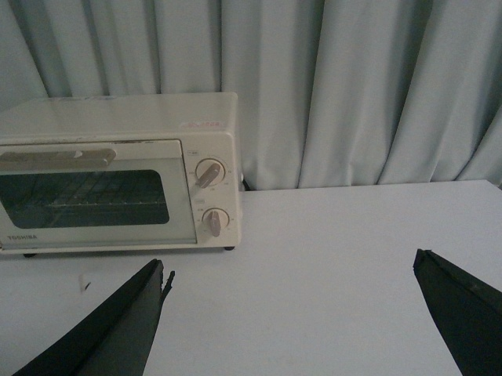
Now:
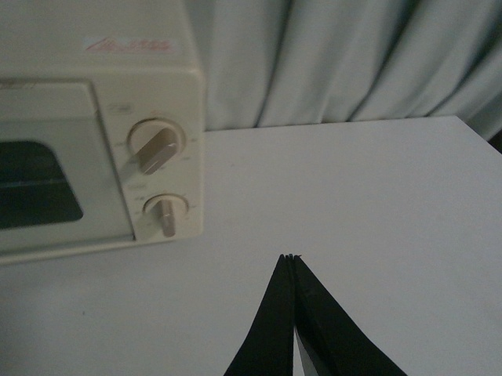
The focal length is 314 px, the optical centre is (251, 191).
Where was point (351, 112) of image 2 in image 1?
[376, 177]
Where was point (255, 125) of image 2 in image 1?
[296, 187]
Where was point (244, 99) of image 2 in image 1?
[285, 166]
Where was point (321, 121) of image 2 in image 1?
[351, 184]
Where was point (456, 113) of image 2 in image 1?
[485, 178]
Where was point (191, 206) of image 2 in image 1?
[231, 219]
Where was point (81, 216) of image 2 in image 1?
[168, 220]
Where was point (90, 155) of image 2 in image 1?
[176, 179]
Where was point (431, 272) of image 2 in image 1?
hidden
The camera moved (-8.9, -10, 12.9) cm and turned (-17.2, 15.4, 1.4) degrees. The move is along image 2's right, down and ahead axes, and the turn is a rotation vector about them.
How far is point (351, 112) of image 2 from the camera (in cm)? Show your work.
Match in image 1: (376, 177)
Lens distortion: small
With the camera's turn undone = (376, 177) rotated by (17.2, -15.4, -1.4) degrees = (288, 80)
Parallax in x = 288 - 351 = -63 px
Pixels from centre = 288 - 251 = 37 px
Depth = (focal length · move right - pixels from centre · move ahead) / parallax = (314 · (-8.9) - 37 · 12.9) / (-63) = (-2794.6 - 477.3) / (-63) = -3271.9 / (-63) = 51.9 cm
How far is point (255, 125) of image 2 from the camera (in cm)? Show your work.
Match in image 1: (296, 187)
Lens distortion: small
With the camera's turn undone = (296, 187) rotated by (17.2, -15.4, -1.4) degrees = (209, 89)
Parallax in x = 209 - 255 = -46 px
Pixels from centre = 209 - 251 = -42 px
Depth = (focal length · move right - pixels from centre · move ahead) / parallax = (314 · (-8.9) - (-42) · 12.9) / (-46) = (-2794.6 - (-541.8)) / (-46) = -2252.8 / (-46) = 49.0 cm
